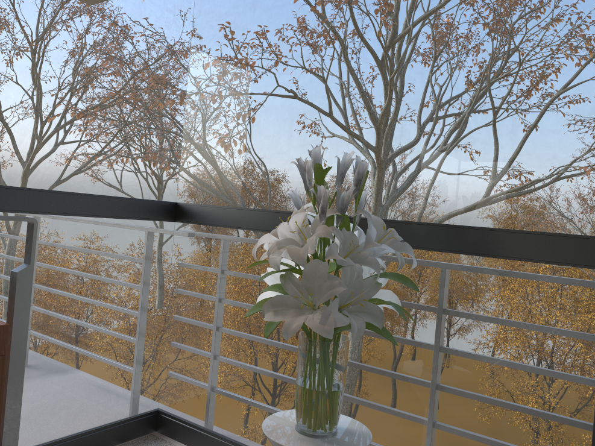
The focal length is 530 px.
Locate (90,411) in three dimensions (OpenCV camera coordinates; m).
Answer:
(-2.55, 2.32, 6.61)

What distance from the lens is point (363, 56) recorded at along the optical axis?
4309mm

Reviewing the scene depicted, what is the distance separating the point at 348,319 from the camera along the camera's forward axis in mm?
1328

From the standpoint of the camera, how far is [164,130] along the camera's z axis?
14165 millimetres

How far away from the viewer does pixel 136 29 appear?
484cm

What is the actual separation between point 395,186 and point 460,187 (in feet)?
40.9

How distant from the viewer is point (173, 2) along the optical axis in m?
5.21

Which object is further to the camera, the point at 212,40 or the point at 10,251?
the point at 10,251

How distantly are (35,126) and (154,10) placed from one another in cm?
1757

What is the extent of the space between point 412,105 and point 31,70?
2138cm

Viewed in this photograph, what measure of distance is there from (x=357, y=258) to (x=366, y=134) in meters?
2.96

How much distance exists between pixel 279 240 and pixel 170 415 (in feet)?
4.78

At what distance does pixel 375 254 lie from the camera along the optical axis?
54.8 inches

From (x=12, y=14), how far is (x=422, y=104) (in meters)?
12.2

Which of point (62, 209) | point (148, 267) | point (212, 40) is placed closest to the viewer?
point (62, 209)

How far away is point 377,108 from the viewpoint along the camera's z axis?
4150 millimetres

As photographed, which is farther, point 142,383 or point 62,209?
point 142,383

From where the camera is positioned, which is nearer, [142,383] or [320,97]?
[320,97]

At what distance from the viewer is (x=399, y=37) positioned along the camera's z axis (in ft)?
43.8

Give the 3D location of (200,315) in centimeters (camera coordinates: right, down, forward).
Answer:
(-920, 877, 5084)

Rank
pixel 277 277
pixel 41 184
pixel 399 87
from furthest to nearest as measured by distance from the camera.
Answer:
pixel 399 87 > pixel 41 184 > pixel 277 277

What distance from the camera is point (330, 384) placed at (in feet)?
4.68

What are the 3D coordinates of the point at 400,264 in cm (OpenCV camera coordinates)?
(26, 11, 137)
